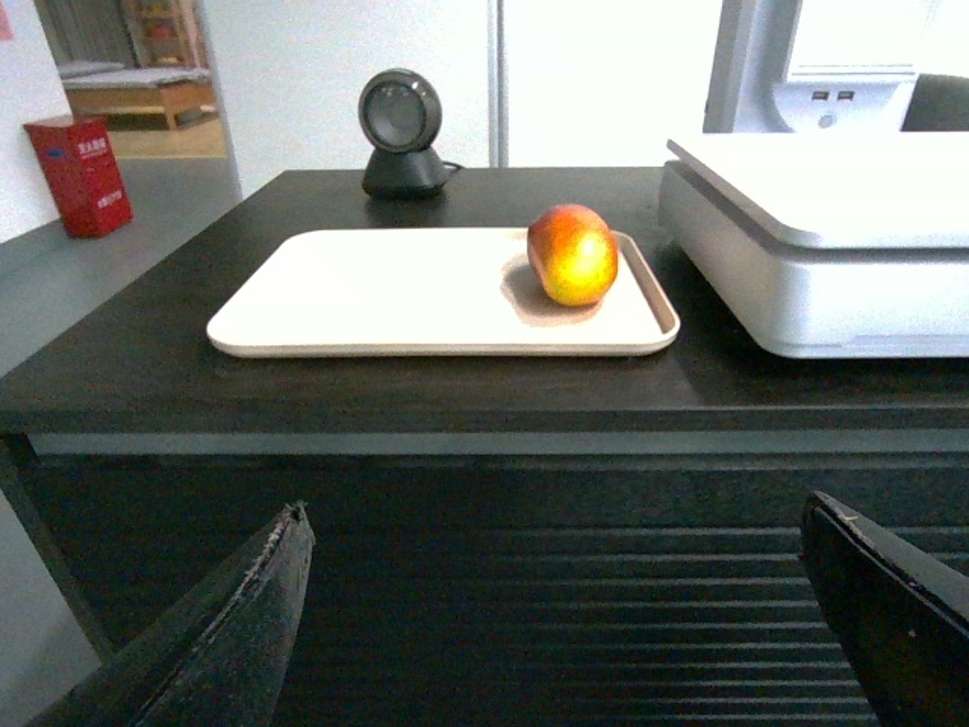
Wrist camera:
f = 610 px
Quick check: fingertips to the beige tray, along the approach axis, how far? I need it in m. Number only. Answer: 0.355
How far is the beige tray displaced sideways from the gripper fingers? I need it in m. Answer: 0.049 to the left
